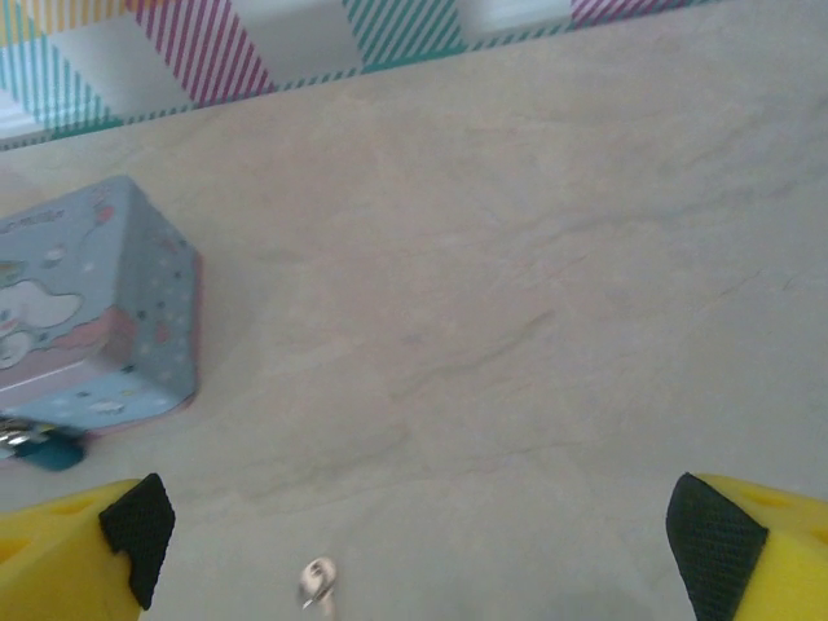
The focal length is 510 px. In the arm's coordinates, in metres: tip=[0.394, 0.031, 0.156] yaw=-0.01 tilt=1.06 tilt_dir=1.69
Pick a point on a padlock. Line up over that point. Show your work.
Padlock: at (52, 449)
Where the gripper would land: (493, 584)
Error right in the picture ≈ -0.236 m
Error up in the picture ≈ 0.071 m
Picture right, in the arm's axes = (cos(yaw), sin(yaw)) = (cos(-0.01), sin(-0.01)) = (1.000, -0.010)
Picture up, in the arm's axes = (-sin(yaw), cos(yaw)) = (0.010, 1.000)
Move = error right · picture right + error up · picture up = -0.236 · (1.000, -0.010) + 0.071 · (0.010, 1.000) = (-0.235, 0.073) m
Goal = tip + move = (0.394, 0.031) + (-0.235, 0.073) = (0.159, 0.104) m
Length of the move = √((-0.235)² + 0.073²) = 0.246 m
Lined up before moving (within 0.02 m)? 0.246 ≥ 0.02, so no
